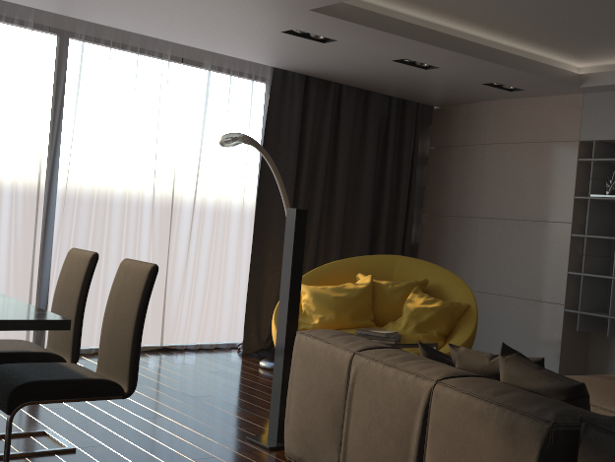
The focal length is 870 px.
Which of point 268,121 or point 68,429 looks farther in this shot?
point 268,121

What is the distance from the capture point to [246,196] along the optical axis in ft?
26.8

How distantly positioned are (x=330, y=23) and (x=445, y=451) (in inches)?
136

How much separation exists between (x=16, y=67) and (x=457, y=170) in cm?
392

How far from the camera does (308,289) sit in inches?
260

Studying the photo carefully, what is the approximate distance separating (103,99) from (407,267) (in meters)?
2.71

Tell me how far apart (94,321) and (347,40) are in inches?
120

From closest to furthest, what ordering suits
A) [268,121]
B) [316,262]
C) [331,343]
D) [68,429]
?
[331,343]
[68,429]
[268,121]
[316,262]

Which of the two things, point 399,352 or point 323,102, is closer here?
point 399,352

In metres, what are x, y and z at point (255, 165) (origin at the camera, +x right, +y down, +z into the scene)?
(-0.46, -0.60, 8.15)

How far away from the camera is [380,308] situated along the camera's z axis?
257 inches

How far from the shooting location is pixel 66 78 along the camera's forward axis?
712 cm

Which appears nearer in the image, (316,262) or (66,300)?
(66,300)

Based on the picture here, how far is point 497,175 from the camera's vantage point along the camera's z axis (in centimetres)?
786

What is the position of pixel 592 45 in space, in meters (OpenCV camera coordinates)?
(2.08, -1.37, 6.15)

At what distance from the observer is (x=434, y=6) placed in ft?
18.6

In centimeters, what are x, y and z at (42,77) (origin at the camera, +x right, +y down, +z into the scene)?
(-193, -114, 697)

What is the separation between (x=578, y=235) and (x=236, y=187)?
3085mm

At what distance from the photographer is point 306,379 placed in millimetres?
4171

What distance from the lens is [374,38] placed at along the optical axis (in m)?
6.01

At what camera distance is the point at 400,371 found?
3409 mm

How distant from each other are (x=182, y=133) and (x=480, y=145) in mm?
2688

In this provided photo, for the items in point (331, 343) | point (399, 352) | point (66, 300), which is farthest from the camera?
point (66, 300)
